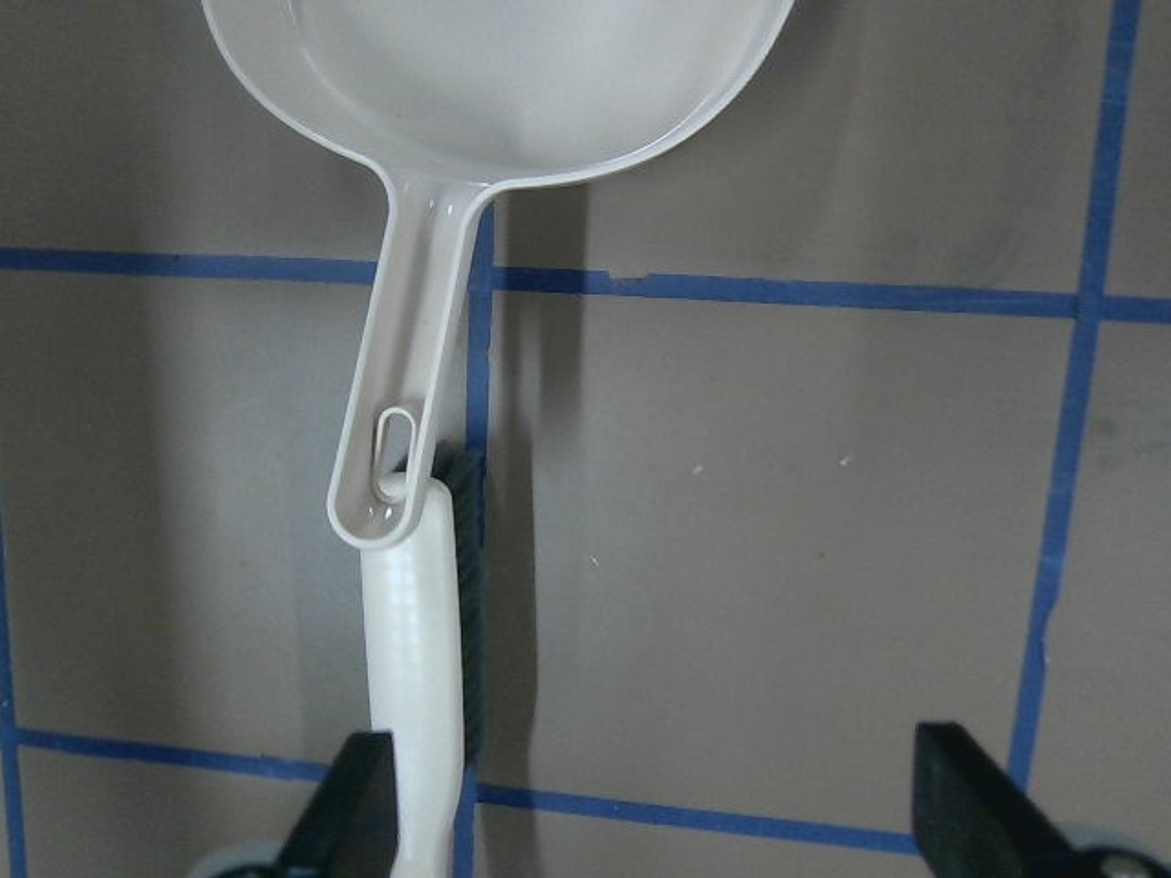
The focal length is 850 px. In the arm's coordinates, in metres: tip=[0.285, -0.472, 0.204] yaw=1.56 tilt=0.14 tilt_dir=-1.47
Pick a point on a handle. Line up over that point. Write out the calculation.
Handle: pixel (425, 260)
Spot straight below the gripper: (684, 522)
Gap right in the picture ≈ -0.086 m
Gap up in the picture ≈ 0.107 m
Picture right, in the arm's axes = (cos(yaw), sin(yaw)) = (cos(1.56), sin(1.56)) = (0.011, 1.000)
Picture up, in the arm's axes = (-sin(yaw), cos(yaw)) = (-1.000, 0.011)
Move = gap right × picture right + gap up × picture up = -0.086 × (0.011, 1.000) + 0.107 × (-1.000, 0.011) = (-0.108, -0.085) m
Target = tip + move = (0.285, -0.472) + (-0.108, -0.085) = (0.177, -0.557) m
Length of the move = √((-0.108)² + (-0.085)²) = 0.137 m
Lined up already (within 0.02 m)? 0.137 ≥ 0.02, so no
